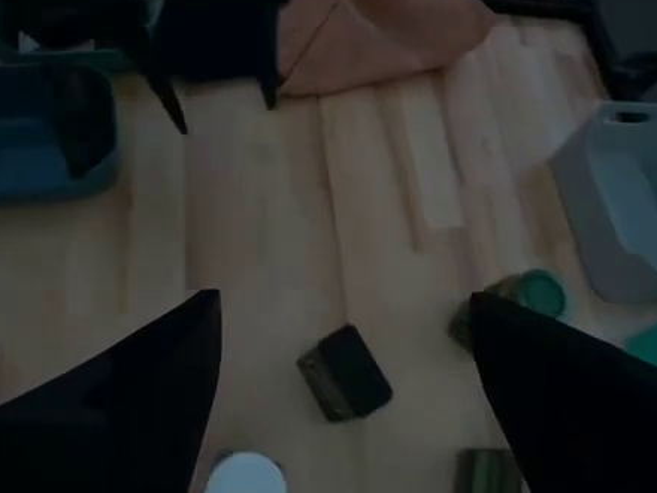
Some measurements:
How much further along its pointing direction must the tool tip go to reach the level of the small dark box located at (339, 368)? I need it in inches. 7 inches
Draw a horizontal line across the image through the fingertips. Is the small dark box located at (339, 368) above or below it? below
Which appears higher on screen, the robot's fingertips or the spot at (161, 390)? the robot's fingertips
